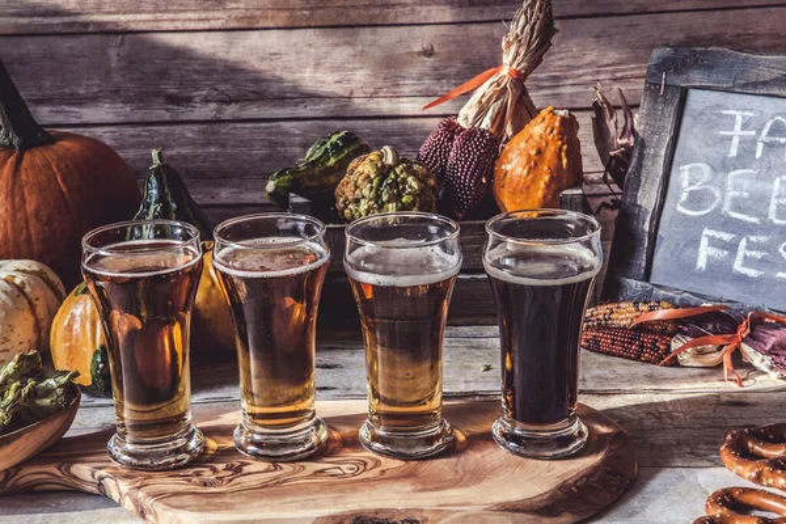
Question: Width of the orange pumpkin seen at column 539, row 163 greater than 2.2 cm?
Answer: yes

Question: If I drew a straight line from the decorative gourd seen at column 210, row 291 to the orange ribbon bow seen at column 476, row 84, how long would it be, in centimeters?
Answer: 24.7 cm

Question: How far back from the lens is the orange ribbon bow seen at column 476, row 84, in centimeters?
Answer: 105.2 cm

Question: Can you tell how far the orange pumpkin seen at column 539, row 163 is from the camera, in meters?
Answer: 0.971 m

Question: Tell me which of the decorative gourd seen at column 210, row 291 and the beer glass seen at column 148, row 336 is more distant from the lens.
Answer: the decorative gourd

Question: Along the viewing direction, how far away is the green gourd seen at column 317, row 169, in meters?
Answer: 1.011 m

